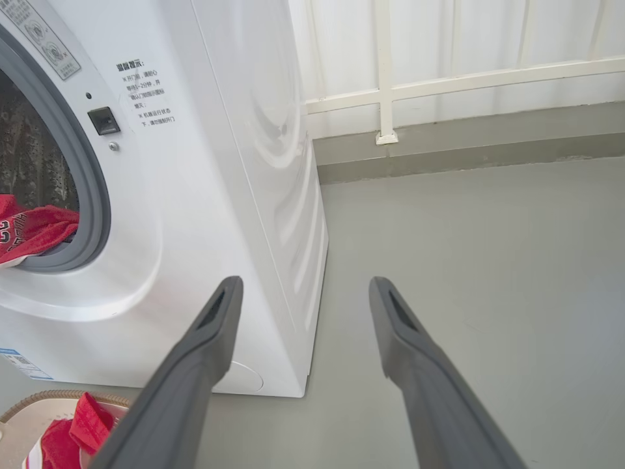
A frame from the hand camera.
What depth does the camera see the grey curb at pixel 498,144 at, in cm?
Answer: 99.2
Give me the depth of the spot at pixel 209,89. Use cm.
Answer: 25.9
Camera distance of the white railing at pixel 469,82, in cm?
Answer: 100.7
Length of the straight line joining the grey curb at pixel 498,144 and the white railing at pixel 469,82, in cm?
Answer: 21.4
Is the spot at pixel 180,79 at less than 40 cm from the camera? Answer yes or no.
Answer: yes
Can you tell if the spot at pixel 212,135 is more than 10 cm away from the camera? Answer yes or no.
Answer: yes
